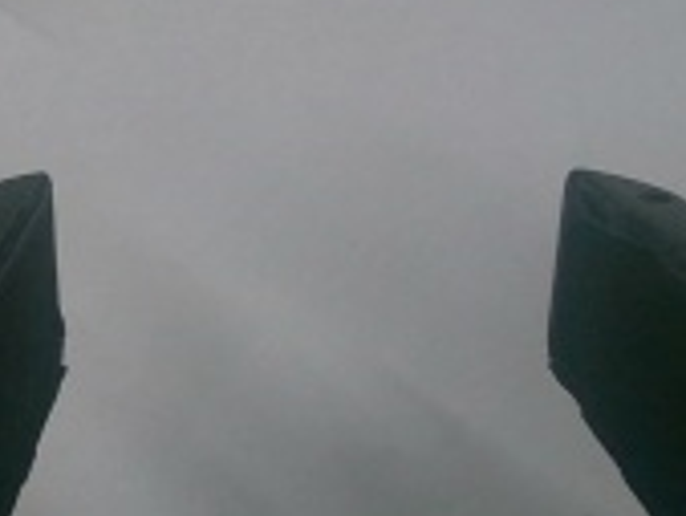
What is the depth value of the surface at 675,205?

Approx. 93mm

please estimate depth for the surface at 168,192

Approx. 158mm

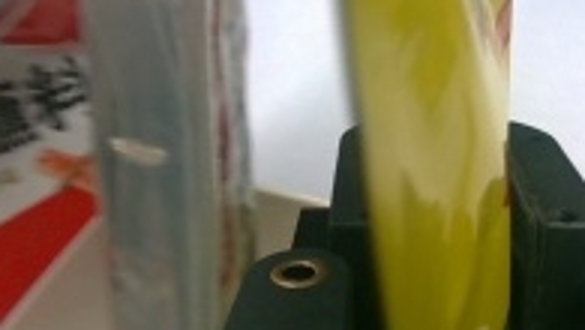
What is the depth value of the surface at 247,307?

Approx. 73mm

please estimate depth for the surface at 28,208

Approx. 259mm

